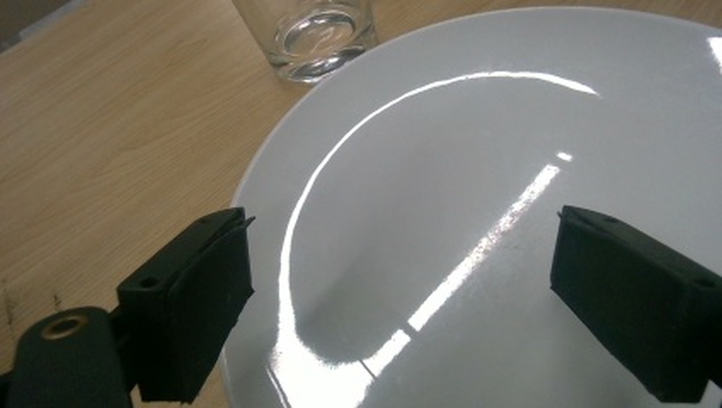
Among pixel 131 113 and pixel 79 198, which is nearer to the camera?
pixel 79 198

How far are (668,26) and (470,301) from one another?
0.125 m

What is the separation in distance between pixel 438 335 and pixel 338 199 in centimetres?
6.3

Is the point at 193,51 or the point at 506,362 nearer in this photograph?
the point at 506,362

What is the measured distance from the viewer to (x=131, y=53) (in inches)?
10.62

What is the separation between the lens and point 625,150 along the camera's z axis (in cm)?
13.0

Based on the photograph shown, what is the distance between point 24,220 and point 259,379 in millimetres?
183

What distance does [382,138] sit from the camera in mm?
157

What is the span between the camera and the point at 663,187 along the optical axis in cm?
12.1

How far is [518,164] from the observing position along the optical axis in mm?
138

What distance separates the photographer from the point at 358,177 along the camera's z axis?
0.150 m

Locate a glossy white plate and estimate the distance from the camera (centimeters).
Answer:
(477, 170), 14.0 centimeters

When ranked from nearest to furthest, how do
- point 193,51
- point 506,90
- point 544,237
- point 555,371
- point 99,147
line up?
point 555,371
point 544,237
point 506,90
point 99,147
point 193,51

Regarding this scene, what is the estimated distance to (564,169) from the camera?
133mm

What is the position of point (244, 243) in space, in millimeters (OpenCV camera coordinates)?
(-28, 10, 89)

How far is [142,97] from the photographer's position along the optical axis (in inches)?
9.24

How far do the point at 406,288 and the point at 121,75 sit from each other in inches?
10.05

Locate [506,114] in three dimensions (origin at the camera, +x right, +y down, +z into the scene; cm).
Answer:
(6.0, -3.6, 15.0)
